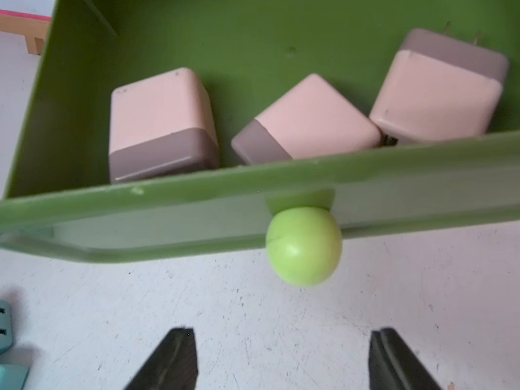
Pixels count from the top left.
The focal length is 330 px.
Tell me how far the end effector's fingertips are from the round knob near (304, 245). 2.9 cm
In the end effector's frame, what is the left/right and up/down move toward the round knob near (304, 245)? 0.3 cm right / 2.8 cm up
